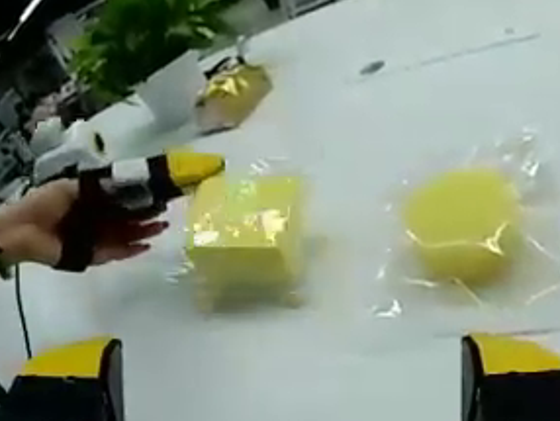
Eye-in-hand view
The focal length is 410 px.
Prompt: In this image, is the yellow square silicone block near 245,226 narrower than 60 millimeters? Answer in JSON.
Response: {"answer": false}

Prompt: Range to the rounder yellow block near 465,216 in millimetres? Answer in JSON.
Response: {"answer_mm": 235}

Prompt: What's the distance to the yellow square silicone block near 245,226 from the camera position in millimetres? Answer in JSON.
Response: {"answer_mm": 301}

